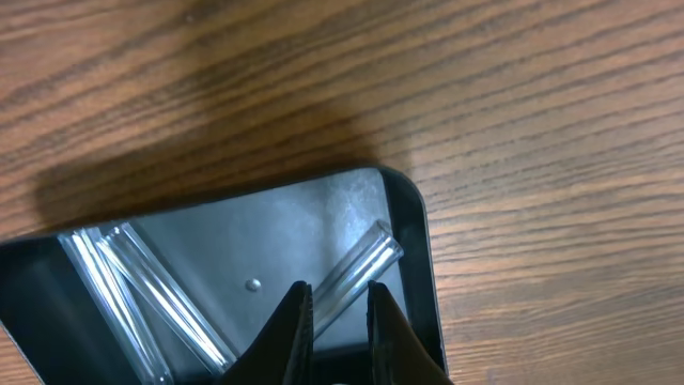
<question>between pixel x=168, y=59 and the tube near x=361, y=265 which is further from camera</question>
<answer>The tube near x=361, y=265.</answer>
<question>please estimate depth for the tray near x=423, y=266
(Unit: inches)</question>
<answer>6.7 in.</answer>
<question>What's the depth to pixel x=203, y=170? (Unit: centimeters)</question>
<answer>17.0 cm.</answer>
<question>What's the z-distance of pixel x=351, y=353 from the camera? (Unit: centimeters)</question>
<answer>19.9 cm.</answer>
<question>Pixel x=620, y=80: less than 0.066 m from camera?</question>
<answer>No.</answer>
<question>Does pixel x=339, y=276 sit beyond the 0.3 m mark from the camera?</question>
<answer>No.</answer>
